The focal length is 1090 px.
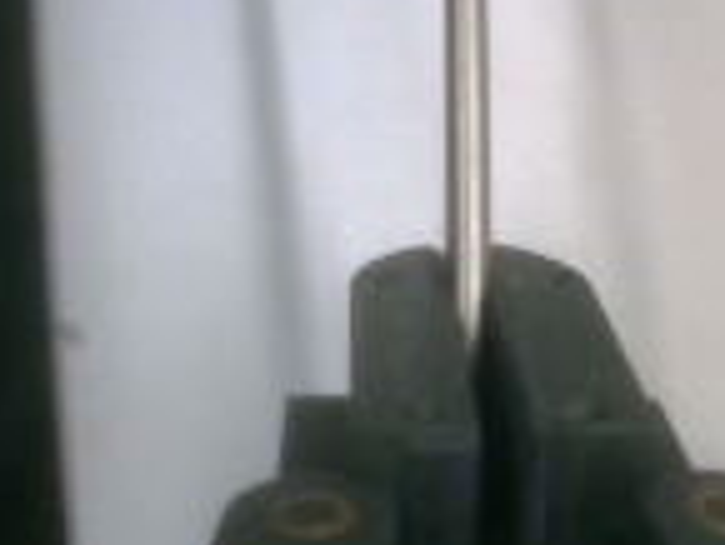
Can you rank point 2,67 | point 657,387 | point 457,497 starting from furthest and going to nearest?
point 2,67, point 657,387, point 457,497

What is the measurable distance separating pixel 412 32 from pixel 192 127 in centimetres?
3.5

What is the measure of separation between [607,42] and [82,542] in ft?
0.331

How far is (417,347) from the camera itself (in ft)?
0.288

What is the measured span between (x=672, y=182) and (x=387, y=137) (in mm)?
41

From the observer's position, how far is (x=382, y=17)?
0.520 ft

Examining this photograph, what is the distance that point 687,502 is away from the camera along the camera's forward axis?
71 millimetres

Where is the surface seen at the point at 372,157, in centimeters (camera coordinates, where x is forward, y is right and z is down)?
(15.3, 0.1, -1.6)

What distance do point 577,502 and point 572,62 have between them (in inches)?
3.79

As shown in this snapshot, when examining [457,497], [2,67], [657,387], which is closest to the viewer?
[457,497]

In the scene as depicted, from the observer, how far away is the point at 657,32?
0.160m

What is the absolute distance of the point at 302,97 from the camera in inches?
6.10

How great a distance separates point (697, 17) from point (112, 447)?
0.341 ft

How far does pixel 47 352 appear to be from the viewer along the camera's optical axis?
14.7 cm

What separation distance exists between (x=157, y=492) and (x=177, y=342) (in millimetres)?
20

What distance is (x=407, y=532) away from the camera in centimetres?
7.5

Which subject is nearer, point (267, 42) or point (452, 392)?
point (452, 392)

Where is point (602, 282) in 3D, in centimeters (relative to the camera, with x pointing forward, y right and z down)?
(15.1, 3.3, 0.1)

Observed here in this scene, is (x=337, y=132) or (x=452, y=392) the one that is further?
(x=337, y=132)

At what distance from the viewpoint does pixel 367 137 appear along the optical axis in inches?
6.06

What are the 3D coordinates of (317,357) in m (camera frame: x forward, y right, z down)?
(0.146, -0.006, 0.011)

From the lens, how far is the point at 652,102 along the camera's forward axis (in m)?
0.157

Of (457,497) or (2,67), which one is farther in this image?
(2,67)
